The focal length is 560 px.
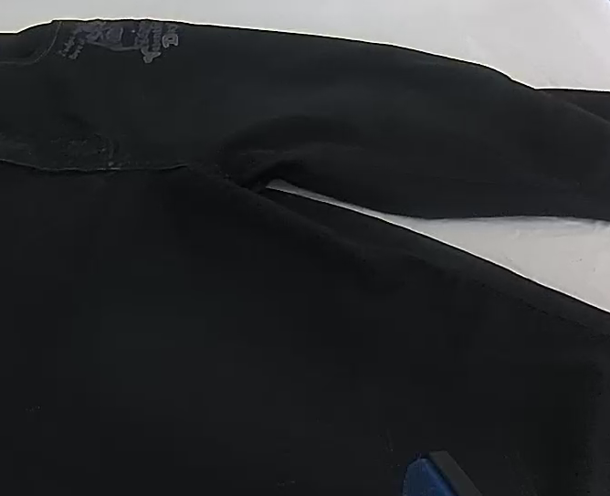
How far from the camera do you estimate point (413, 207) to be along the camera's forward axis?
42.2 centimetres

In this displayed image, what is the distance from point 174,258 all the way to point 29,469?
166 mm

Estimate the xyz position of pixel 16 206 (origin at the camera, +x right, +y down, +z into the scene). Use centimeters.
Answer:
(-20.3, -3.3, 36.8)

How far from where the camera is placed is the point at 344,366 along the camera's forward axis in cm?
32.1

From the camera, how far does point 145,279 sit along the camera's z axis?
34.5cm

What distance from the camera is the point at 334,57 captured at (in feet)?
1.668

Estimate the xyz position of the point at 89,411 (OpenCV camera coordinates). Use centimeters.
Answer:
(-11.2, 8.6, 27.6)

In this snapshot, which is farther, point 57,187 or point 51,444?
point 57,187

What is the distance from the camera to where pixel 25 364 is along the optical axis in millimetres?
288

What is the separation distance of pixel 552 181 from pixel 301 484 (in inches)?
13.05

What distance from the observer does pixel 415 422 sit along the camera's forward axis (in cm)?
30.1

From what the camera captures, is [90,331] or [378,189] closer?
[90,331]

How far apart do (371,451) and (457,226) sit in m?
0.197

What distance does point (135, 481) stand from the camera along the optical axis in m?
0.254

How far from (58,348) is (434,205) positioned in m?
0.283

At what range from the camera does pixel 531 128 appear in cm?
47.5

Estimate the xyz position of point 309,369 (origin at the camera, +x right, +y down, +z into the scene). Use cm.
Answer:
(0.3, 6.8, 31.8)

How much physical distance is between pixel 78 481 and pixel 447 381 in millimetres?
213

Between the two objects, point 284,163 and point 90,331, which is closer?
point 90,331

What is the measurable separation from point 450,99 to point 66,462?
42.0 centimetres

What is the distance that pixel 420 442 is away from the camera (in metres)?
0.294
